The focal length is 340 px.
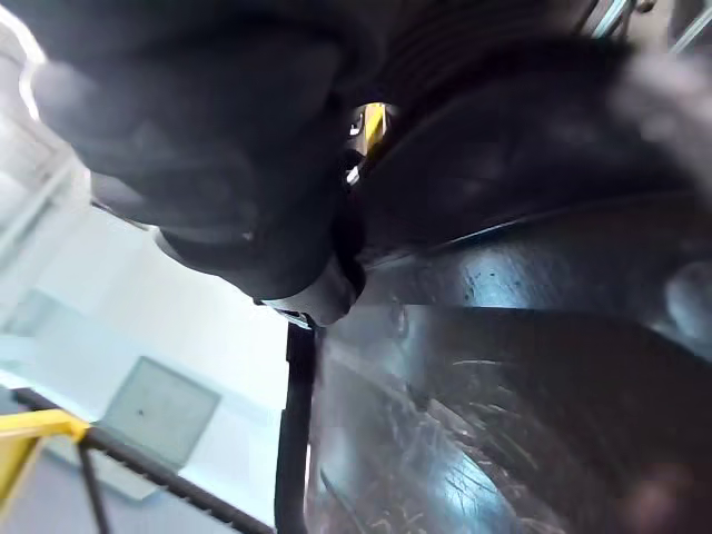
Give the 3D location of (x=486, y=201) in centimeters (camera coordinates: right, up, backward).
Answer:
(3.7, 2.1, -9.2)

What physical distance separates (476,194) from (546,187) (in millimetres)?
17

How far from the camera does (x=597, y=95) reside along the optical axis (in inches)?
2.92

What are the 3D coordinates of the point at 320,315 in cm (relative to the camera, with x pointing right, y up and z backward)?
(-0.9, -1.1, -10.7)

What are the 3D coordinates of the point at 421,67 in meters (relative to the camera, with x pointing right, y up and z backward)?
(0.013, 0.039, -0.062)

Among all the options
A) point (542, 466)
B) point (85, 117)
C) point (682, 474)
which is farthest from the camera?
point (542, 466)

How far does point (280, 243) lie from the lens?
2.85 inches

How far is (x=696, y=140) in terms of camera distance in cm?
7.1

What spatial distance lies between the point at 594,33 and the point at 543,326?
0.218 ft

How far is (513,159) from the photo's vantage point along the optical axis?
0.274 feet

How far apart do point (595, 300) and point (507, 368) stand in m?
0.030

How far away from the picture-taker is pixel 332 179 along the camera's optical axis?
68 millimetres

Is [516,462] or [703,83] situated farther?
[516,462]

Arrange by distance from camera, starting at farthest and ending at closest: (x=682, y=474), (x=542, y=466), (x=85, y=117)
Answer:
(x=542, y=466)
(x=682, y=474)
(x=85, y=117)

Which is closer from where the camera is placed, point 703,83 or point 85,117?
point 85,117

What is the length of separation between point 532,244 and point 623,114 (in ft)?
0.109

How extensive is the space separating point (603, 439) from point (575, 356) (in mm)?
19

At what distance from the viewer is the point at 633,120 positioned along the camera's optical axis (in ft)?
0.244

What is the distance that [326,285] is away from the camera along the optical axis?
0.096m

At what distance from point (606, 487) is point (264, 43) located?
10.8 cm

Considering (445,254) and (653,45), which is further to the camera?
(445,254)

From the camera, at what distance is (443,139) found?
0.083 m

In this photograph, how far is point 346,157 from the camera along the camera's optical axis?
77 mm
